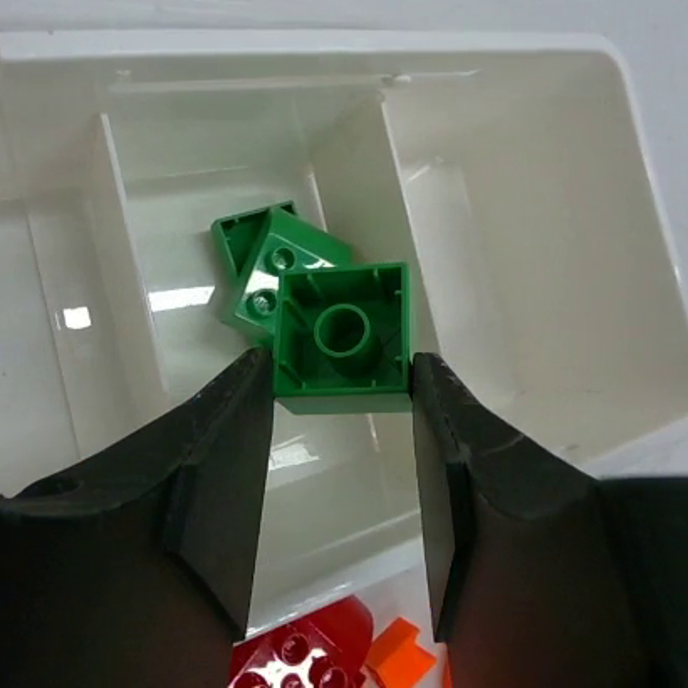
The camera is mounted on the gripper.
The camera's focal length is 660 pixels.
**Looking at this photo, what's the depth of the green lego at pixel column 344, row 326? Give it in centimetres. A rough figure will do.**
16

